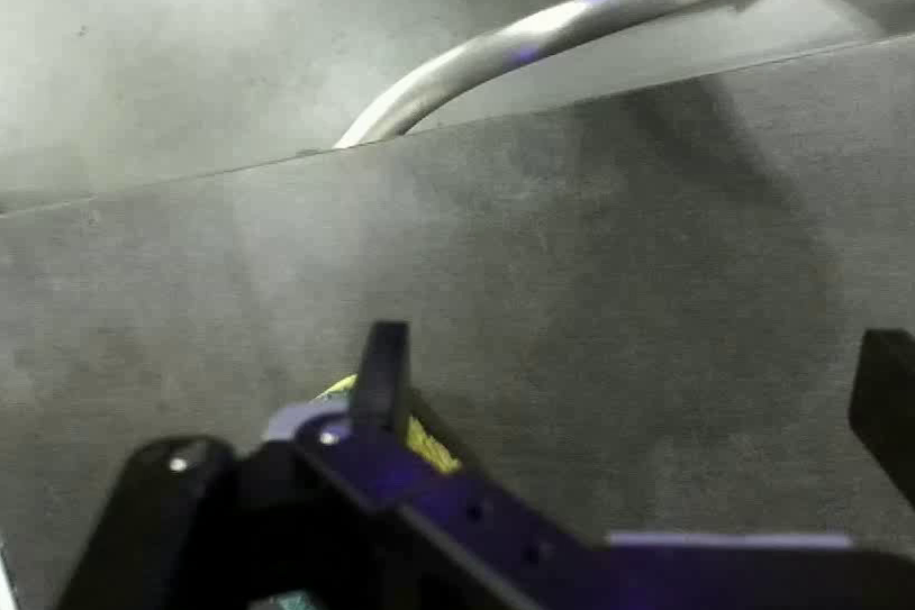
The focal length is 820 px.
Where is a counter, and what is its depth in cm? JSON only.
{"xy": [485, 284], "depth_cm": 36.3}
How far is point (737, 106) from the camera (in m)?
0.325
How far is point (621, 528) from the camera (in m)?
0.374
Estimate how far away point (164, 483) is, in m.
0.101
